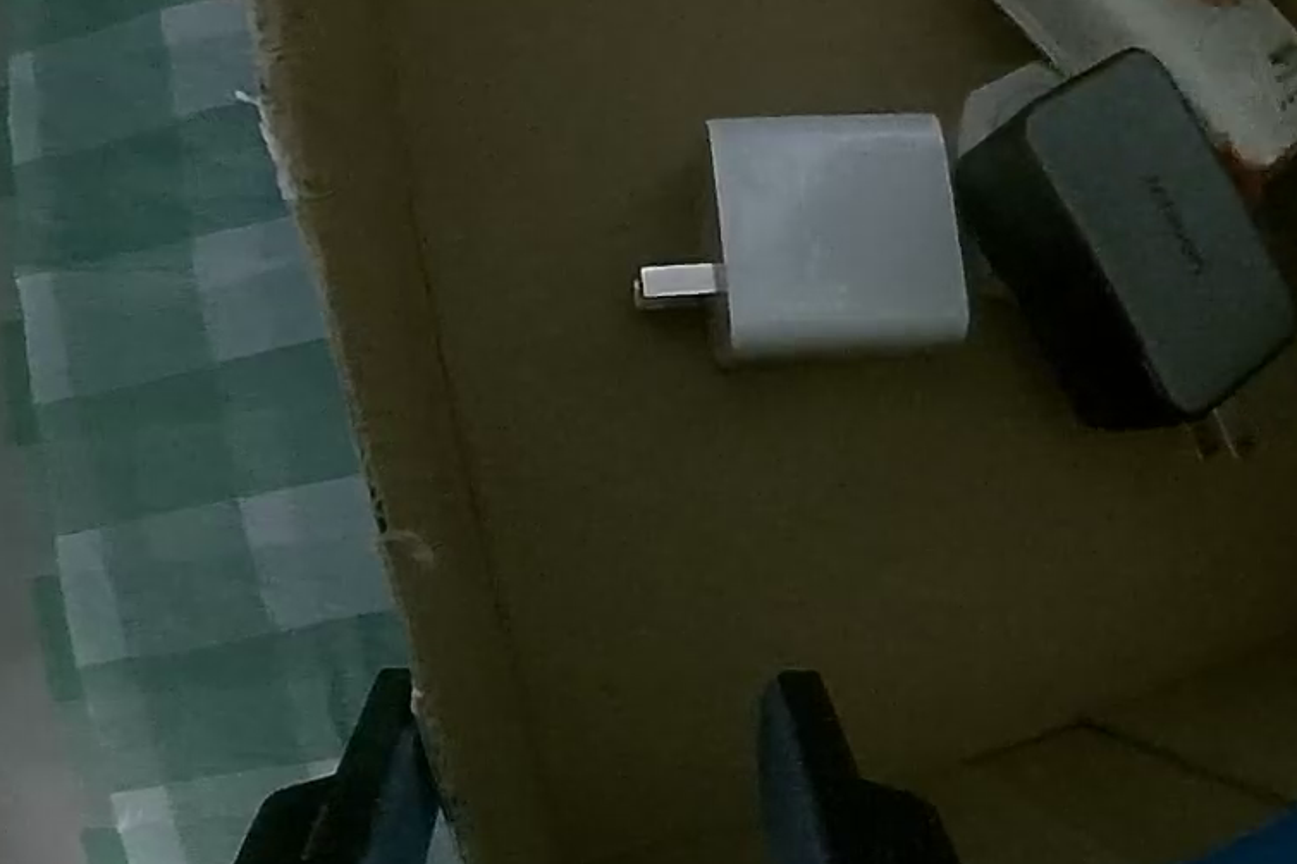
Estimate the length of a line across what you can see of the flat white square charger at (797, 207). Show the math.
Actual size ≈ 4.8 cm
Opposite edges: (792, 118), (806, 355)
Size in the image = sqrt((806 - 792)^2 + (355 - 118)^2) = 237 px
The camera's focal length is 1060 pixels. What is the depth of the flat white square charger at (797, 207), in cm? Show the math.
Distance = focal length * actual size / size in the image = 1060 * 4.8 / 237 = 21.5 cm
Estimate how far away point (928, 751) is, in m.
0.222
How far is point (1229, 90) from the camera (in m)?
0.188
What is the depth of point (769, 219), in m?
0.202
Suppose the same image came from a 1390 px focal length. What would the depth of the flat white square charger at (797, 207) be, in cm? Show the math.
Distance = focal length * actual size / size in the image = 1390 * 4.8 / 237 = 28.2 cm
